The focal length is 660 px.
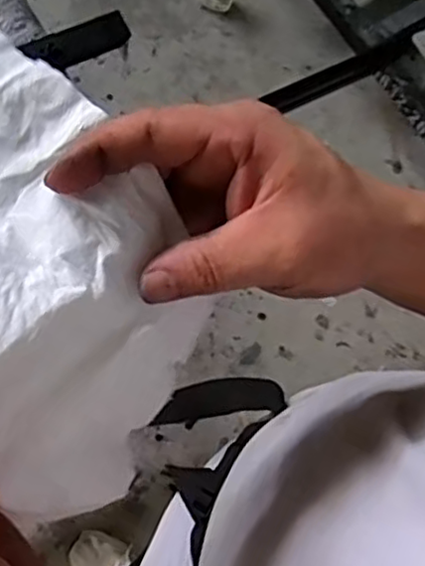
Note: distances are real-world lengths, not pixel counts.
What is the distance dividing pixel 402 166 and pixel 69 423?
1.529 m

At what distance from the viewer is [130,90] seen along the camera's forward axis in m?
1.656

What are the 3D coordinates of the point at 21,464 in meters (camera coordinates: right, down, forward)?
(-0.079, 0.075, 0.269)

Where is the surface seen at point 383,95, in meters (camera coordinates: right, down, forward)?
(0.391, -0.438, 1.619)

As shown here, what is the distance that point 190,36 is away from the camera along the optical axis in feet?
5.672

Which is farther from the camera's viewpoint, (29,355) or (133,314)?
(133,314)

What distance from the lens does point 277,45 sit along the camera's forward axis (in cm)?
171.6

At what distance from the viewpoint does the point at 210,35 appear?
5.683ft

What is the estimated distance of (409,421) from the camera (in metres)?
0.363

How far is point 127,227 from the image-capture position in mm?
281

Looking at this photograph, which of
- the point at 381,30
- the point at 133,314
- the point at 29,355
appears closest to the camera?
the point at 29,355

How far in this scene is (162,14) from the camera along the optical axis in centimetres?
173.3

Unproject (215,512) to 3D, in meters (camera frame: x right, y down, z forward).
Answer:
(0.001, 0.147, 0.435)

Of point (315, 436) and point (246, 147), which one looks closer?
point (246, 147)

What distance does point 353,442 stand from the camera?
376mm

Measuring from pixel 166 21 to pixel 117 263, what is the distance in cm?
160.8

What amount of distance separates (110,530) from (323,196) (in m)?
1.204

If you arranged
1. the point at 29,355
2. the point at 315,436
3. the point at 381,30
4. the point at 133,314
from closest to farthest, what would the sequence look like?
the point at 29,355 < the point at 133,314 < the point at 315,436 < the point at 381,30

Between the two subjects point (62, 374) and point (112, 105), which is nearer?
point (62, 374)

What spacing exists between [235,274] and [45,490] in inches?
4.87

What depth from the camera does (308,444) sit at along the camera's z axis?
1.337ft

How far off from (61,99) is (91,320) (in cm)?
9.9

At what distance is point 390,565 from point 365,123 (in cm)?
147.7
